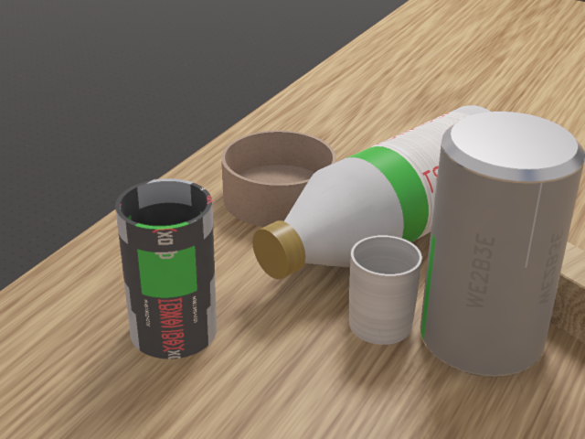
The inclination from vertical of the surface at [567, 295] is 0 deg.
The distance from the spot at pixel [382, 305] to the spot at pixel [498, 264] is 7.2 cm.
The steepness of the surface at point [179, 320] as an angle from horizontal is 90 deg.
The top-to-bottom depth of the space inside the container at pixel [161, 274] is 7.8 cm.
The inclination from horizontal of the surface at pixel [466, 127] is 0 deg.
